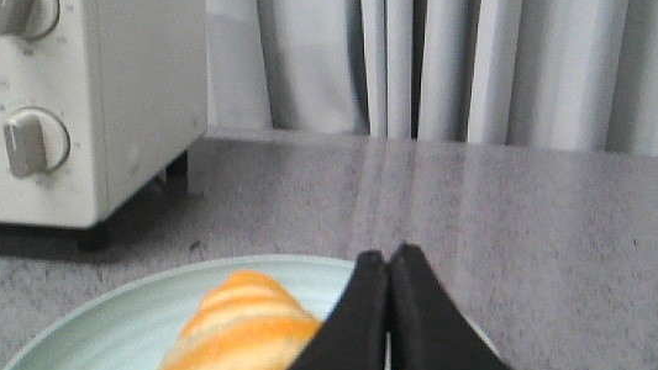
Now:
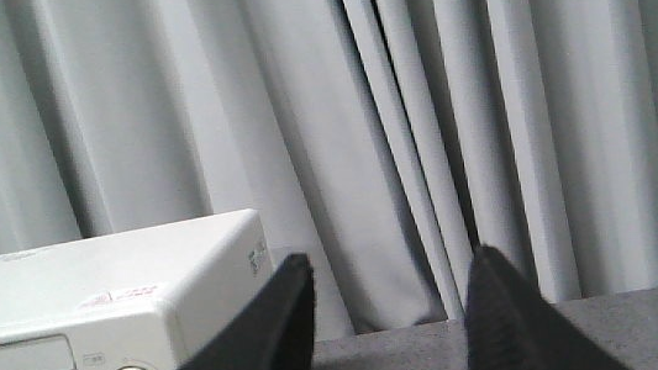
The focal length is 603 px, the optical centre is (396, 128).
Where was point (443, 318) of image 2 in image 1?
[365, 134]
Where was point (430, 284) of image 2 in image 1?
[361, 104]
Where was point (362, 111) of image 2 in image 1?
out of view
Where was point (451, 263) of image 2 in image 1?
[388, 82]
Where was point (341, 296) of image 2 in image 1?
[267, 90]
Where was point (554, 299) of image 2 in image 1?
[479, 144]
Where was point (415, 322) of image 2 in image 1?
[336, 132]
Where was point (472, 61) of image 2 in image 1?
out of view
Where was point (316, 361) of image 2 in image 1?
[228, 137]
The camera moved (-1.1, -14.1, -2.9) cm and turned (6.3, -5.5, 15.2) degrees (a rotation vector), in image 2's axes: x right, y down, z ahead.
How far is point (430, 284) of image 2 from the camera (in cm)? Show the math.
In image 1: (361, 104)
Lens distortion: small
Without the rotation = (361, 104) rotated by (-6.3, 5.5, -15.2) degrees = (422, 172)
Shift in y = 172 − 284 = -112 px
Pixels from centre = 172 − 128 = 44 px
Depth = (focal length × move down − pixels from centre × move ahead) / shift = (603 × (-14.1) − 44 × (-2.9)) / (-112) = (-8502.3 − (-127.6)) / (-112) = -8374.7 / (-112) = 74.8 cm
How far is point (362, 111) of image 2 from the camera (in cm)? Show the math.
In image 1: out of view, so can't triangulate
Depth by eye ≈ 71.4 cm
